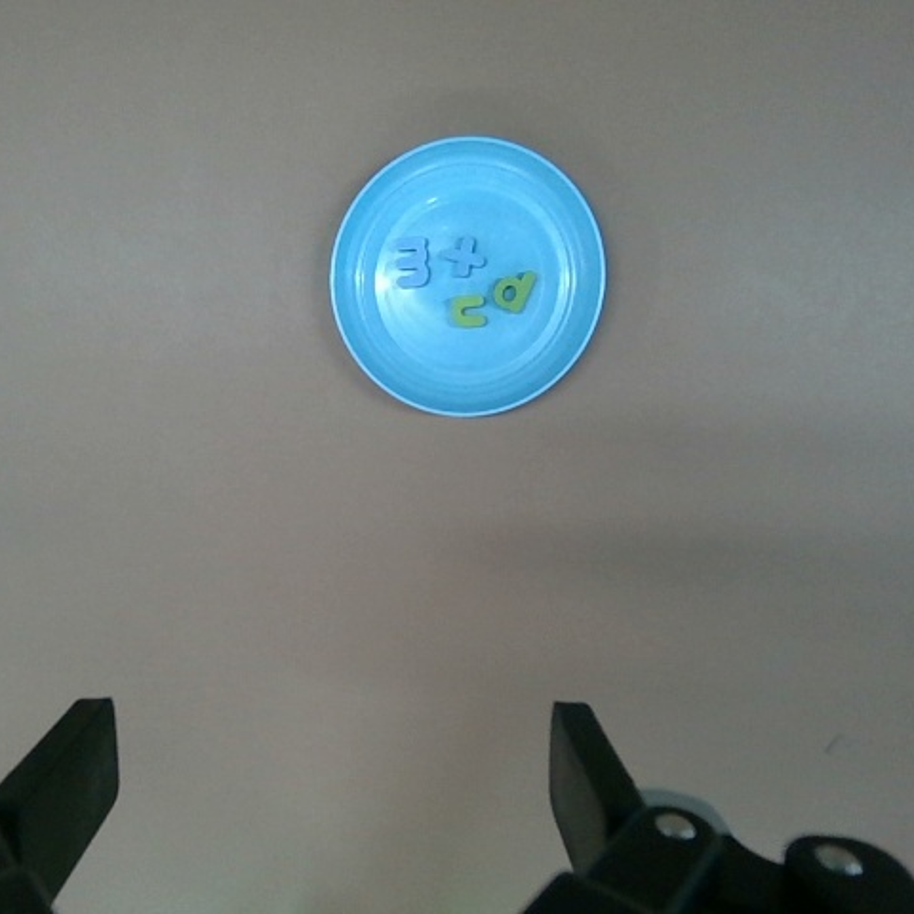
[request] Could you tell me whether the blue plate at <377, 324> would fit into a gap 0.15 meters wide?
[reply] no
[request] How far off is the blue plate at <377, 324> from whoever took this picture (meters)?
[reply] about 0.563 meters
